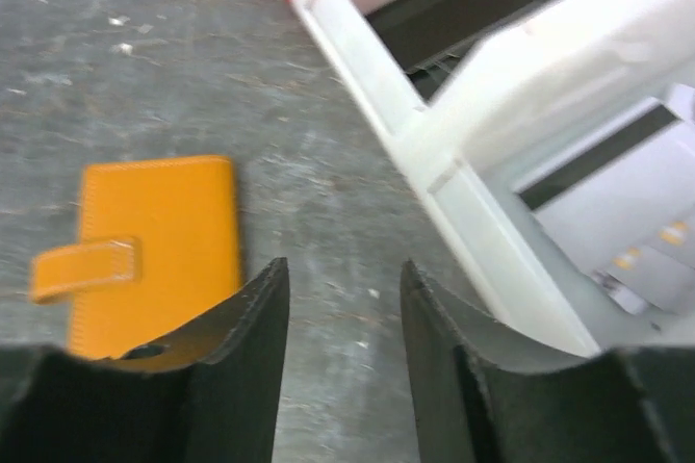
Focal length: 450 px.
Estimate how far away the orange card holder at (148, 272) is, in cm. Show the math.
Actual size ≈ 9.2 cm
Edges: (31, 267), (238, 250)
Size in the image = √((238 − 31)² + (267 − 250)²) = 208 px
Distance = focal length × actual size / size in the image = 450 × 9.2 / 208 = 19.9 cm
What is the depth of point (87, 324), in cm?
19.2
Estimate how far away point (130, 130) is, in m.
0.26
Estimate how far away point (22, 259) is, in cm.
24.1
